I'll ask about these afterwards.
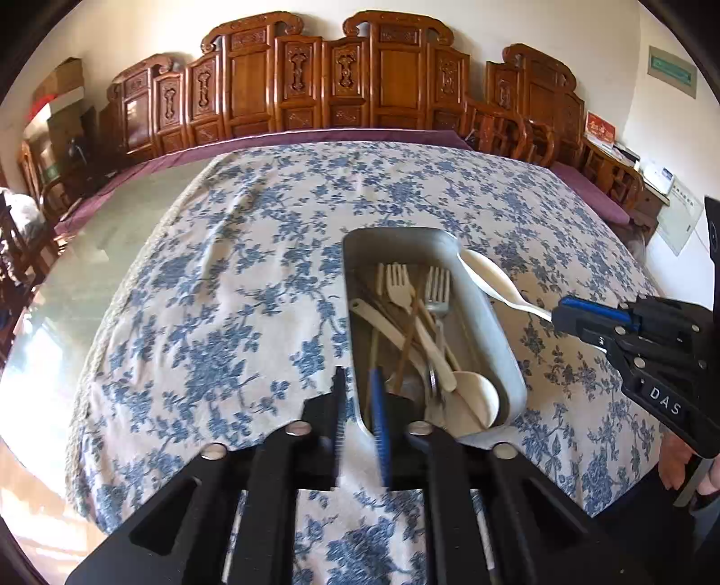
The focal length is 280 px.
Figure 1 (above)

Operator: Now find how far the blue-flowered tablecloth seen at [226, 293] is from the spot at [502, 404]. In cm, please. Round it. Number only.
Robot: 30
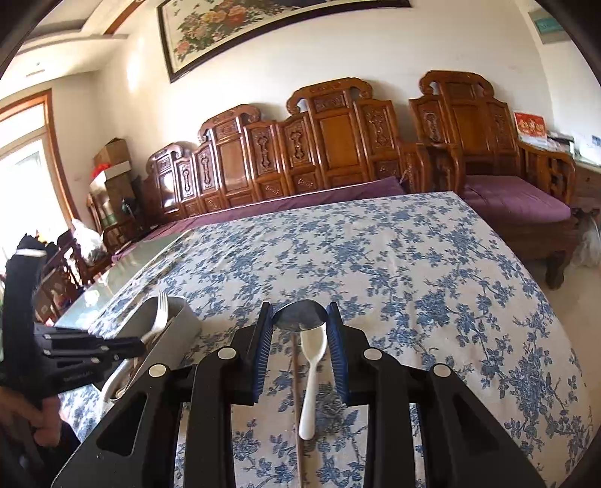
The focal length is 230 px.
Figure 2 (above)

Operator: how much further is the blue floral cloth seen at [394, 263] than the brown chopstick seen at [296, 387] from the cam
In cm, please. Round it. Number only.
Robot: 15
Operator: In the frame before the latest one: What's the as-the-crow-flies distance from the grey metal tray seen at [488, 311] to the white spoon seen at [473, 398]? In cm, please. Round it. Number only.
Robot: 8
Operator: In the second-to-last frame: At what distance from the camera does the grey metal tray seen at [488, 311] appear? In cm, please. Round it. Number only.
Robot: 22
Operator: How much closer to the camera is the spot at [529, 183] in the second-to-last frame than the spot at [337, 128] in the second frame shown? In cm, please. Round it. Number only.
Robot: 63
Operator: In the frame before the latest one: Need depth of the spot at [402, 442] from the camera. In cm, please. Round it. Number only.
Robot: 8
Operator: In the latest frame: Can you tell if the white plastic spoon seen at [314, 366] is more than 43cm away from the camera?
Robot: No.
